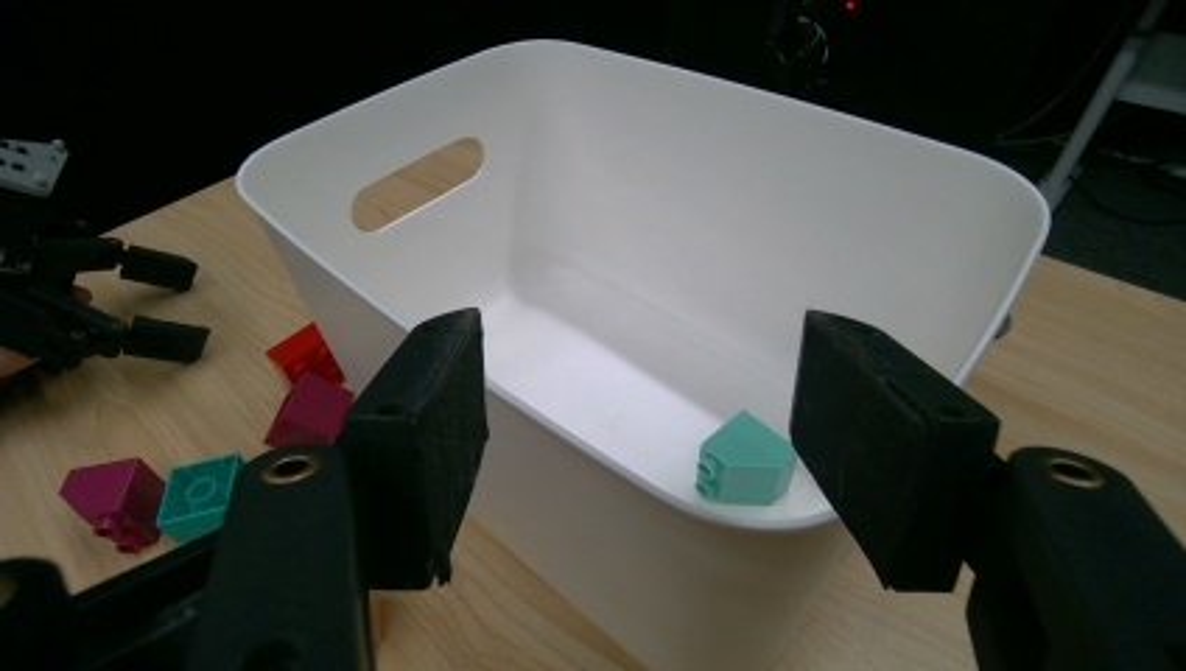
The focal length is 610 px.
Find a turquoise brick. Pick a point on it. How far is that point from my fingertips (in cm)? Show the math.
Where the fingertips would meet: pixel (639, 370), depth ≈ 11.2 cm
Turquoise brick: pixel (748, 454), depth ≈ 26.3 cm
Forward = object depth - fingertip depth = 26.3 - 11.2 = 15.1 cm
Right of the fingertips ≈ 5.9 cm
Down from the fingertips ≈ 4.5 cm
Distance = √(forward² + right² + down²) = √(15.1² + 5.9² + 4.5²) = 16.8 cm
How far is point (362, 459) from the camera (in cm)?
7.1
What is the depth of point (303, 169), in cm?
26.2
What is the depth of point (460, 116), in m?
0.313
